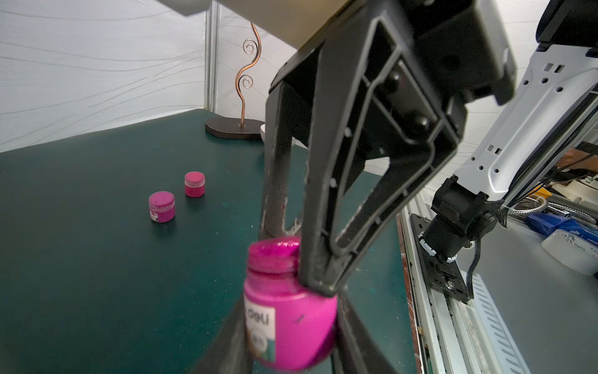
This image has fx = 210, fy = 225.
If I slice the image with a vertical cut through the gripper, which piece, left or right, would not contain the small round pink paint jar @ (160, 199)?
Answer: right
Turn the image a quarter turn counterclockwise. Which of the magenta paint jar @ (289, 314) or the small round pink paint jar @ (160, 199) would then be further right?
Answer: the magenta paint jar
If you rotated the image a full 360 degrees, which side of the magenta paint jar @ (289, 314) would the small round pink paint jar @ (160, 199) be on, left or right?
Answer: left
